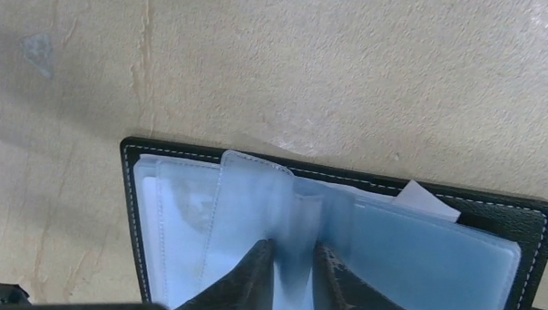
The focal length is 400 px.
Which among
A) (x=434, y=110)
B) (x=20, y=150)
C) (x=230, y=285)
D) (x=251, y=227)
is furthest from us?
(x=20, y=150)

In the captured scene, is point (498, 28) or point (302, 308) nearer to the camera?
point (498, 28)

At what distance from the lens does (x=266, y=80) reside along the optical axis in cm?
13.7

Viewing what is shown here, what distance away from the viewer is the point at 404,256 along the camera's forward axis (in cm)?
12.6

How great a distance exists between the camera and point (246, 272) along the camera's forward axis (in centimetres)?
10.4

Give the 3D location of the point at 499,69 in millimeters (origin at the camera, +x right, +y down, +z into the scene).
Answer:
(64, -24, 110)

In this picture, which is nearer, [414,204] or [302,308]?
[414,204]

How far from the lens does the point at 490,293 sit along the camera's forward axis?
117 mm

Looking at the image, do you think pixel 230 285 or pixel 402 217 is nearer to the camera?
pixel 230 285

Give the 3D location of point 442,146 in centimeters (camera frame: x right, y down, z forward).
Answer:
(5.3, -0.3, 12.2)

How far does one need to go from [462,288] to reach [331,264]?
0.047m

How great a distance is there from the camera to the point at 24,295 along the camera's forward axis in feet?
0.362

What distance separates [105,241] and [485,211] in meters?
0.168

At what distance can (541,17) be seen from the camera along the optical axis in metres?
0.102

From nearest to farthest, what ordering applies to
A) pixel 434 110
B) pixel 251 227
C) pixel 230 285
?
pixel 230 285 < pixel 434 110 < pixel 251 227

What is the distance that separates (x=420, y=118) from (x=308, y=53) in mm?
41

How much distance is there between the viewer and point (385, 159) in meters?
0.130

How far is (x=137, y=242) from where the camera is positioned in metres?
0.179

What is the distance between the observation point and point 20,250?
0.221 meters

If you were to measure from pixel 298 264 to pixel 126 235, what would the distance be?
9.1cm

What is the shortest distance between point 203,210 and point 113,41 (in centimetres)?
7.2

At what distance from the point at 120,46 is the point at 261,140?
0.211ft

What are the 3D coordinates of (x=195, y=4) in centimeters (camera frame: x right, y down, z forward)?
(-2.6, -5.0, 13.7)
